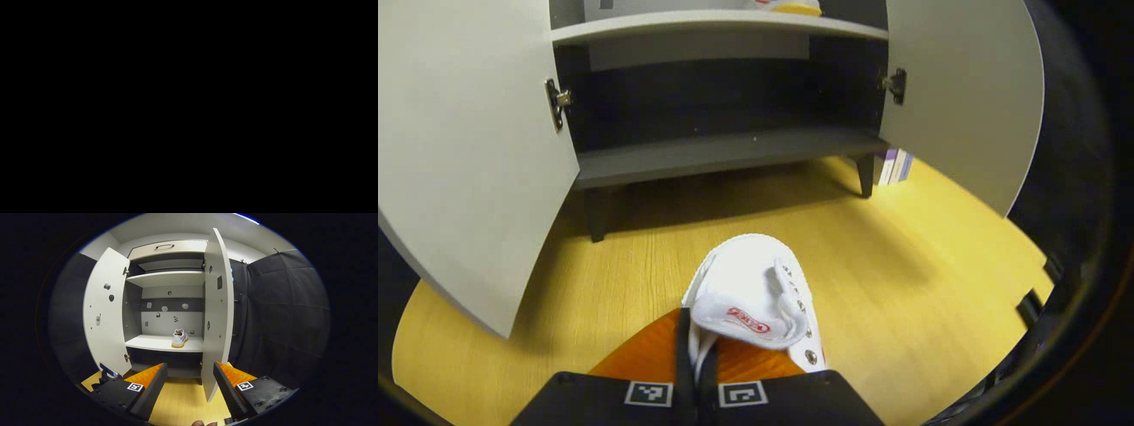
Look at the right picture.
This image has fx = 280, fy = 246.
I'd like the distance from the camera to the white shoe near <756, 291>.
approximately 15.8 centimetres
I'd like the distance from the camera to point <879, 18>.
approximately 30.3 centimetres
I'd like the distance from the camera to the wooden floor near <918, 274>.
approximately 32.7 centimetres
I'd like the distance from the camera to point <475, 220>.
approximately 9.3 centimetres
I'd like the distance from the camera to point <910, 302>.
approximately 28.5 centimetres
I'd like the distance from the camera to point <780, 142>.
approximately 35.2 centimetres
